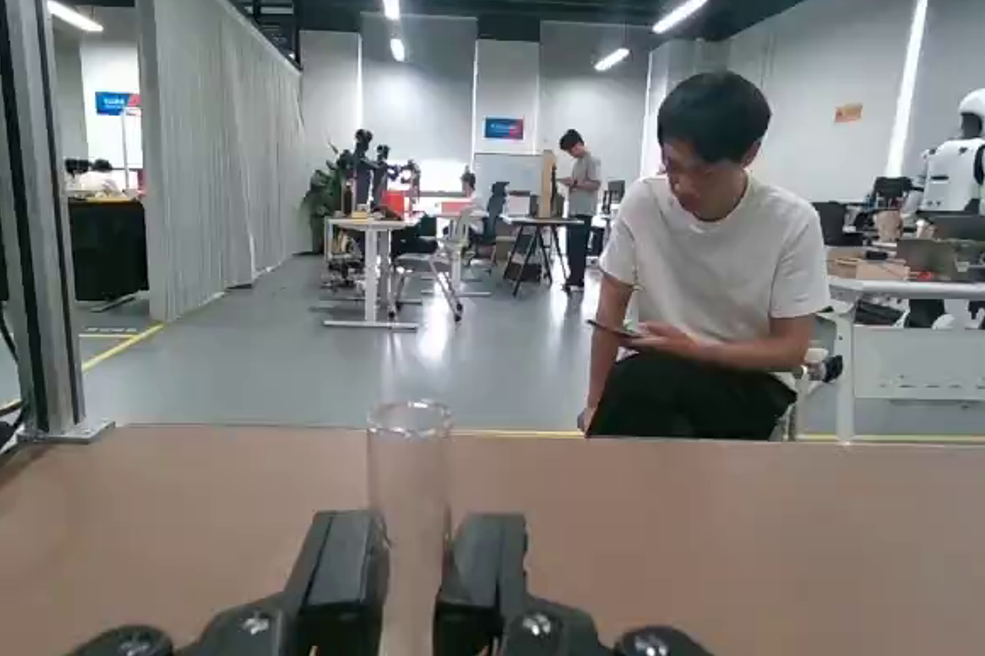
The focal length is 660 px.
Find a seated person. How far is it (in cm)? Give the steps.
Pixel: (710, 264)
Edge pixels: (606, 247), (825, 277)
Size in the image = √((825 − 606)² + (277 − 247)²) = 221 px
Actual size ≈ 45.5 cm
Depth = focal length × actual size ÷ size in the image = 660 × 45.5 ÷ 221 = 135.9 cm
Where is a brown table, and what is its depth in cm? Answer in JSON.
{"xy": [118, 537], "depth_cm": 43.8}
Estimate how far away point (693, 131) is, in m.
1.18
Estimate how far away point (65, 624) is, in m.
0.35
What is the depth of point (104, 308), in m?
4.84
